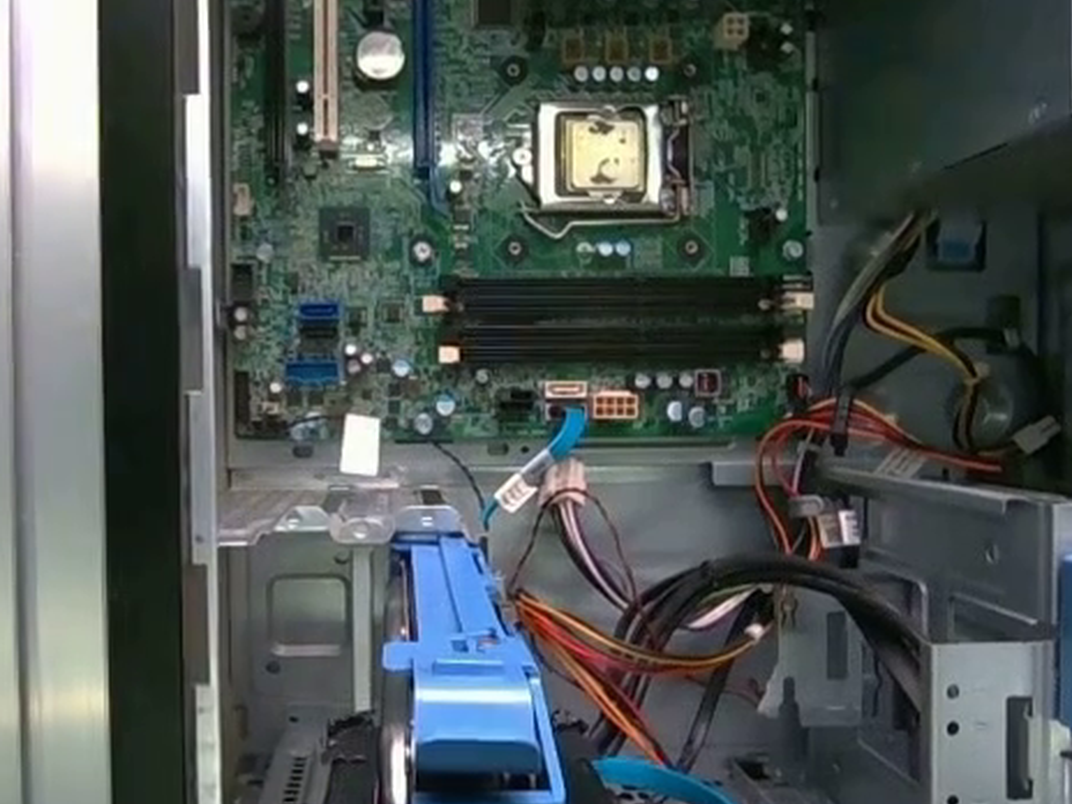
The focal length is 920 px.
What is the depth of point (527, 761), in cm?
12.2
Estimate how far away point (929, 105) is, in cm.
31.3
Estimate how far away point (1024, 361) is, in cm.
39.5
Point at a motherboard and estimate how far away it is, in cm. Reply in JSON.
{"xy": [514, 192], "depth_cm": 38.7}
